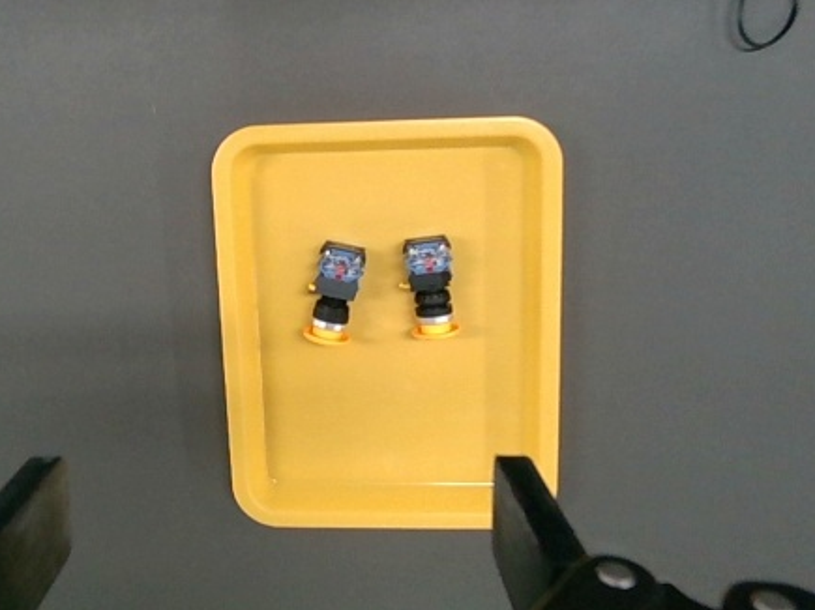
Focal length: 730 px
Let's figure out how wide the yellow tray is.
10.4 in
How far away from the viewer does the yellow tray sit?
24.1 in
